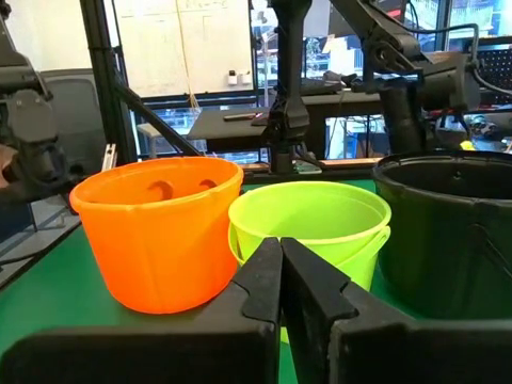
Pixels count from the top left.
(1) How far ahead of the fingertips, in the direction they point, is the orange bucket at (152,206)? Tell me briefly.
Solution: It's 174 mm.
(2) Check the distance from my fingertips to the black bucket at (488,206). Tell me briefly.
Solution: approx 217 mm
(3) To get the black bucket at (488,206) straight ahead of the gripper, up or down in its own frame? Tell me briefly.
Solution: It's down.
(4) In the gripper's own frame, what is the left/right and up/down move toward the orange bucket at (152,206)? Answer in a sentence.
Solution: It's 94 mm left and 58 mm down in the gripper's frame.
